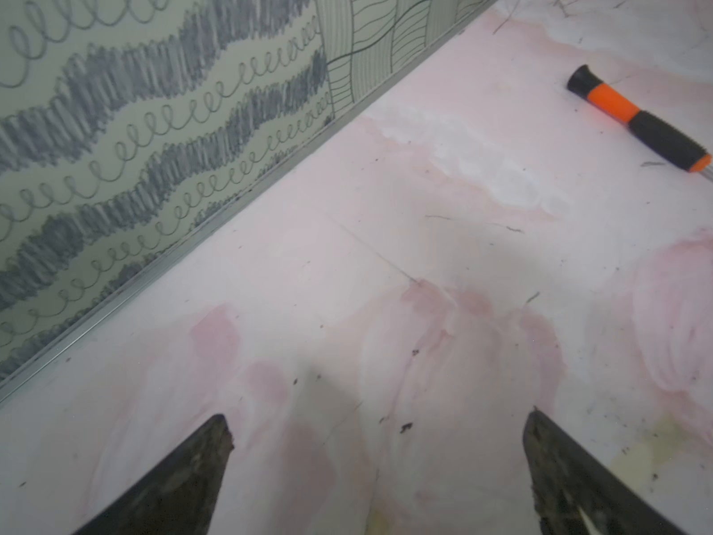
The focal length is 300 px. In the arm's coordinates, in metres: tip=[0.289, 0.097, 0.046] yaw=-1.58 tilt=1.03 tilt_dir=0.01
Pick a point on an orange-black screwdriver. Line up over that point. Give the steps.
Orange-black screwdriver: pixel (641, 120)
Going straight down, the gripper lands at: (380, 437)
Error right in the picture ≈ 0.169 m
Error up in the picture ≈ 0.164 m
Picture right, in the arm's axes = (cos(yaw), sin(yaw)) = (cos(-1.58), sin(-1.58)) = (-0.009, -1.000)
Picture up, in the arm's axes = (-sin(yaw), cos(yaw)) = (1.000, -0.009)
Move = error right · picture right + error up · picture up = 0.169 · (-0.009, -1.000) + 0.164 · (1.000, -0.009) = (0.162, -0.170) m
Target = tip + move = (0.289, 0.097) + (0.162, -0.170) = (0.451, -0.073) m
Length of the move = √(0.162² + (-0.170)²) = 0.235 m
Already lined up (within 0.02 m)? 0.235 ≥ 0.02, so no
